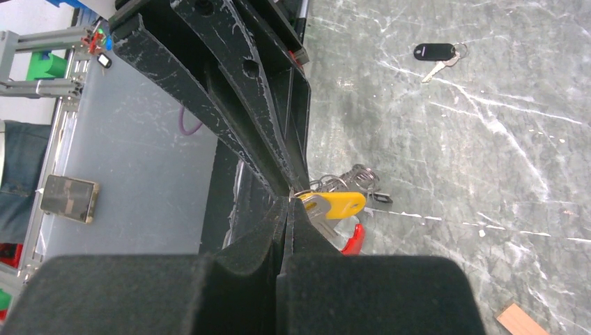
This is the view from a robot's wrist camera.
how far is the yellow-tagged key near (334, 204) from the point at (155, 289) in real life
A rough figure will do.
15 cm

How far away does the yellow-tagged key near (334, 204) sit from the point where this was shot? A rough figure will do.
18 cm

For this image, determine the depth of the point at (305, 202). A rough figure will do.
17 cm

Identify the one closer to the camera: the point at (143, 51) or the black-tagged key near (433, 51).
the point at (143, 51)

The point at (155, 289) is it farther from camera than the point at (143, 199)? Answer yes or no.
no

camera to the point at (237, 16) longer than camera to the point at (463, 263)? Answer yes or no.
no

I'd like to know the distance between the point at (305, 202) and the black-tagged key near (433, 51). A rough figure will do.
32 cm

